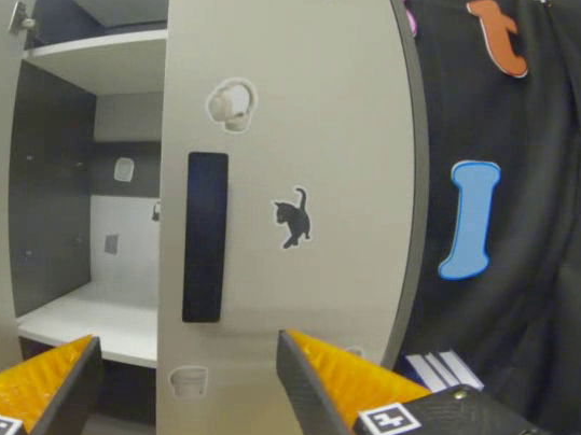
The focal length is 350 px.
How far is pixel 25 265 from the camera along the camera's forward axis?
1.224 feet

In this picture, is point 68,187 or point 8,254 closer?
point 8,254

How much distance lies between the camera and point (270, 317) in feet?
1.10

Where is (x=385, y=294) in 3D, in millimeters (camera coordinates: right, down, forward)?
(106, 92, 351)

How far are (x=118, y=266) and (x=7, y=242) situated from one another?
11.68 inches

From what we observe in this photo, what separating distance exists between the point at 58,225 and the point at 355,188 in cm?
46.3

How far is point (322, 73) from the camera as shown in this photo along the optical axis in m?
0.32

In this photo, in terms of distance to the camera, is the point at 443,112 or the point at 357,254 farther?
the point at 443,112

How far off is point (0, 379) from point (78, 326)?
40.7 centimetres

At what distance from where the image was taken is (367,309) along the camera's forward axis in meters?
0.35

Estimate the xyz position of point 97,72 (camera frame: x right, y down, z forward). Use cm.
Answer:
(-28.5, -25.9, 41.8)

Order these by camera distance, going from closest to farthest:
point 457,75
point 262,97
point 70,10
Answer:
point 262,97 < point 70,10 < point 457,75

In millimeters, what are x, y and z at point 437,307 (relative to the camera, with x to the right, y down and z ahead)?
(375, 245, 765)

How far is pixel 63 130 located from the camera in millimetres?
440

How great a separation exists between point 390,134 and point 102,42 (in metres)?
0.37

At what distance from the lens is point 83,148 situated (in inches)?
20.45

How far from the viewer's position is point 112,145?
56.7 cm

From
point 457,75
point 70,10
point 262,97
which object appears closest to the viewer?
point 262,97

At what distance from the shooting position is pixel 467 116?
68.4 centimetres

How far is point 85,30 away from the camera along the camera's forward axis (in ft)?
1.45

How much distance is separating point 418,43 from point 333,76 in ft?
1.69

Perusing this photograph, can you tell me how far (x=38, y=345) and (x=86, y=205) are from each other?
31.8cm
